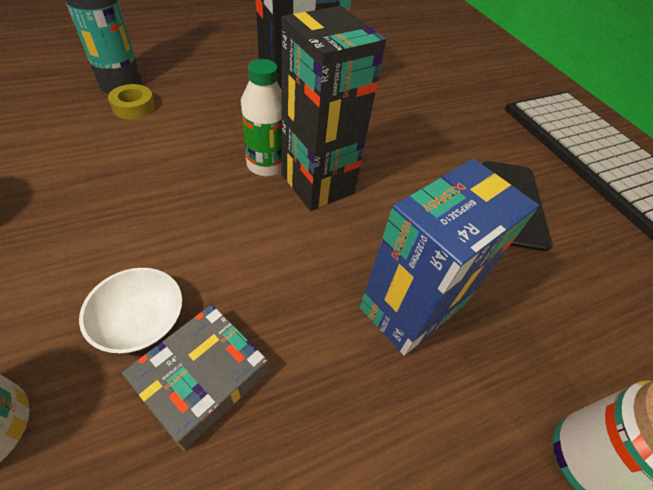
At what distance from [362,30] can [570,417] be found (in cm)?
37.0

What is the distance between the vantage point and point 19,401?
0.980ft

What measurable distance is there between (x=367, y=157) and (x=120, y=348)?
14.63 inches

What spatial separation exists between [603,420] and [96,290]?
415 mm

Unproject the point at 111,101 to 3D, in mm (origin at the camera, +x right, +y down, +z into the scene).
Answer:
(-290, -193, 532)

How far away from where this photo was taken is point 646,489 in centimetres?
25.4

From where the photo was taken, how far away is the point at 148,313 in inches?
14.46

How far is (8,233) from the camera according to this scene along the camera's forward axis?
1.349 ft

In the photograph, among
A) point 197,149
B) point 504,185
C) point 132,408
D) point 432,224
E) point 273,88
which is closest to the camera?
point 432,224

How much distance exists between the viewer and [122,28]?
52.4cm

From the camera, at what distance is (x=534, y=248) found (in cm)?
46.0

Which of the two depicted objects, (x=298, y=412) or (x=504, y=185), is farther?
(x=298, y=412)

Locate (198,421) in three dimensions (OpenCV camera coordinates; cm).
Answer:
(-9.5, 13.1, 29.3)

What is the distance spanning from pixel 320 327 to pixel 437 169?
28.8cm

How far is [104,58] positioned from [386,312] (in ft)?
1.645

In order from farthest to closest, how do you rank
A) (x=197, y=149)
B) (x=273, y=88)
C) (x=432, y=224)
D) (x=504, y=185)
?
(x=197, y=149), (x=273, y=88), (x=504, y=185), (x=432, y=224)

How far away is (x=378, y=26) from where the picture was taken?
788 mm

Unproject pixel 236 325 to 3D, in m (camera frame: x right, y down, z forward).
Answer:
(-0.085, 0.076, 0.372)

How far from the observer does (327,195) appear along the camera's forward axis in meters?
0.464

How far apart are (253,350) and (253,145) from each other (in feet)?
0.810

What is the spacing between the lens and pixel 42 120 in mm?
525

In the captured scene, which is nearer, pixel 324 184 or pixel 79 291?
pixel 79 291

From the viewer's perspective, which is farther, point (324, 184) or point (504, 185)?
point (324, 184)
